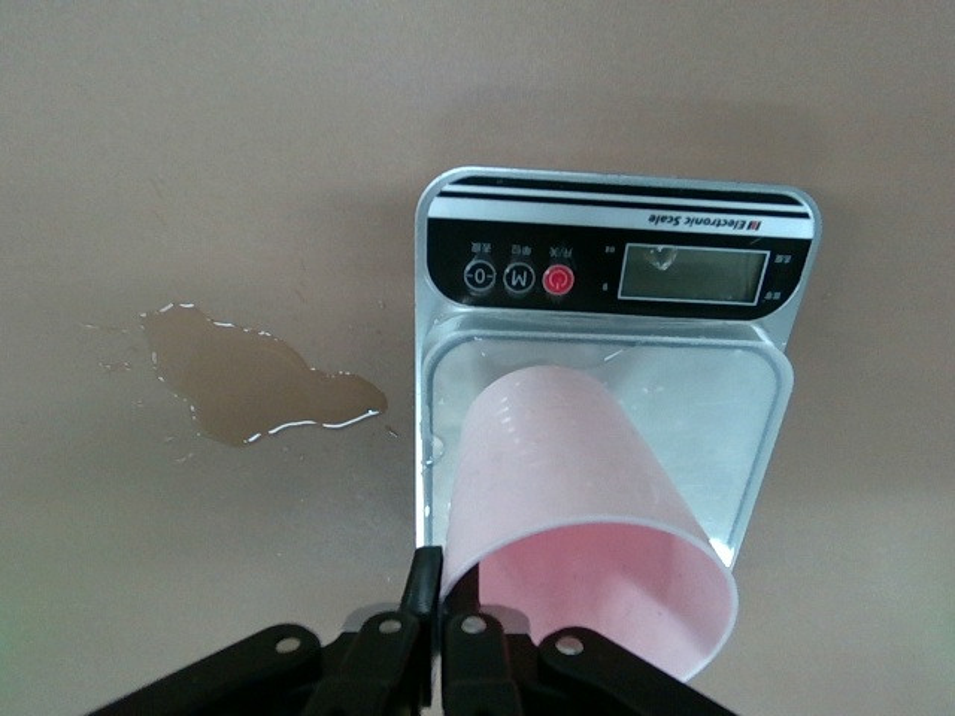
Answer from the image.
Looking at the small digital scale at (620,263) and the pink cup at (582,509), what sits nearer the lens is the pink cup.
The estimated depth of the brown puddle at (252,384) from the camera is 10 inches.
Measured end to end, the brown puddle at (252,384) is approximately 4 inches.
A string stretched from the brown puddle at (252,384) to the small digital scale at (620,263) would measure 6 inches.
